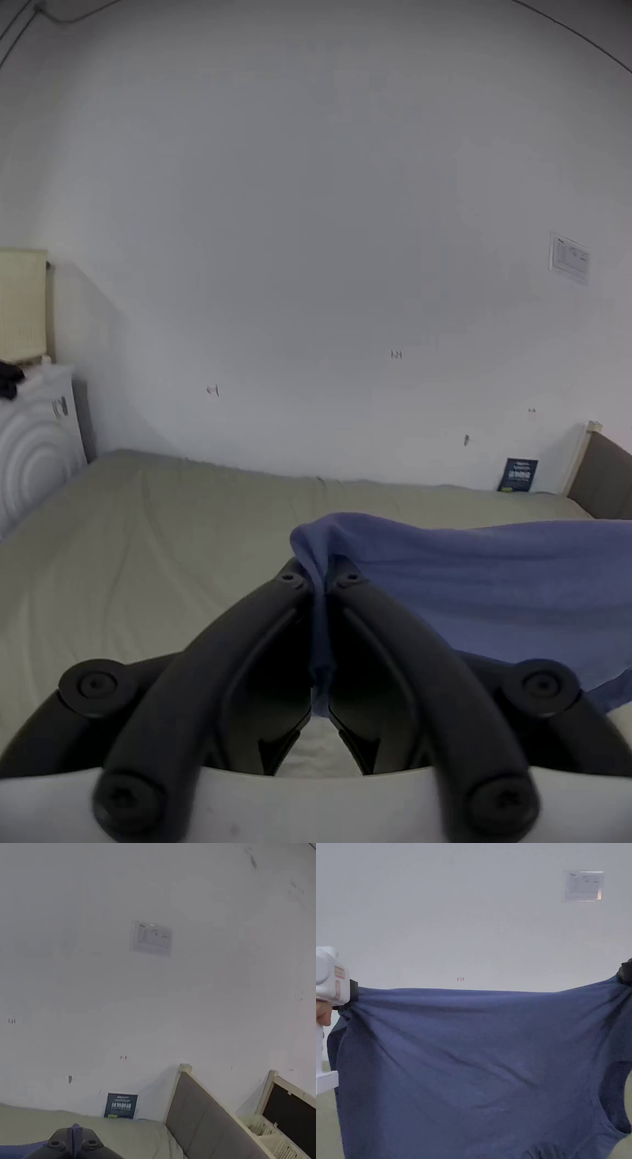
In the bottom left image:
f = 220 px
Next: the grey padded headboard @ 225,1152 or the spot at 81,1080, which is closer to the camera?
the grey padded headboard @ 225,1152
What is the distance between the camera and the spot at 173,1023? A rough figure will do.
approximately 1.2 m
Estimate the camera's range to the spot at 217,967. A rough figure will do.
approximately 1.3 m
